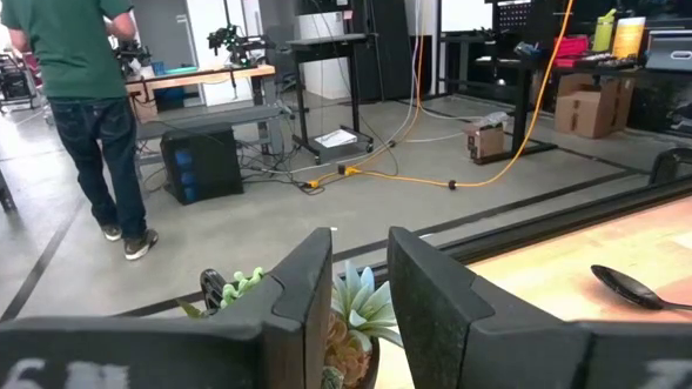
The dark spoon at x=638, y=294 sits 32.7 cm from the gripper's fingertips.
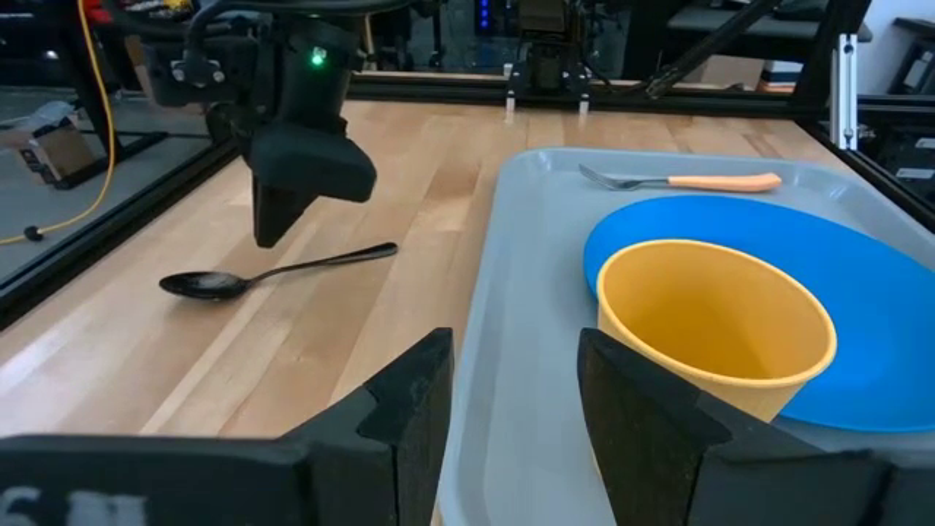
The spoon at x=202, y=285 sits 30.3 cm from the gripper's fingertips.
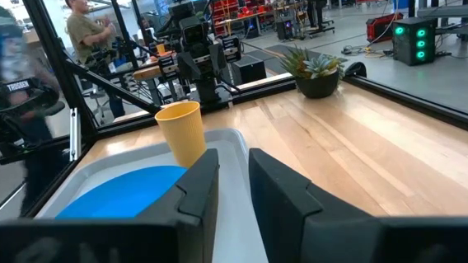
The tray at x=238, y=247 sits 25.6 cm from the gripper's fingertips.
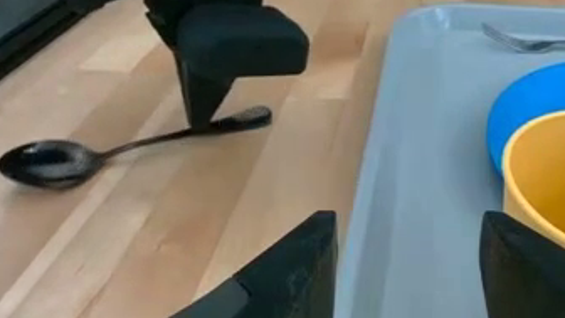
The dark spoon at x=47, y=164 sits 30.9 cm from the gripper's fingertips.
